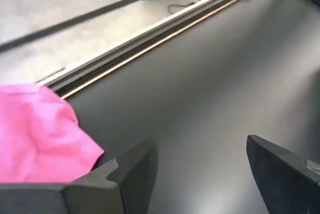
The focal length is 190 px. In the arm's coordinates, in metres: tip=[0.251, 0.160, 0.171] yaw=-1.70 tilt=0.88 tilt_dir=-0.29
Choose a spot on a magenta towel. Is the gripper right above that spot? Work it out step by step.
Magenta towel: at (36, 131)
Where the gripper would land: (170, 185)
Offset right in the picture ~ -0.161 m
Offset up in the picture ~ 0.047 m
Picture right, in the arm's axes = (cos(yaw), sin(yaw)) = (cos(-1.70), sin(-1.70)) = (-0.129, -0.992)
Picture up, in the arm's axes = (-sin(yaw), cos(yaw)) = (0.992, -0.129)
Move = offset right * picture right + offset up * picture up = -0.161 * (-0.129, -0.992) + 0.047 * (0.992, -0.129) = (0.067, 0.154) m
Target = tip + move = (0.251, 0.160) + (0.067, 0.154) = (0.318, 0.314) m
Length of the move = sqrt(0.067**2 + 0.154**2) = 0.168 m
Lined up (within 0.02 m)? 0.168 >= 0.02, so no
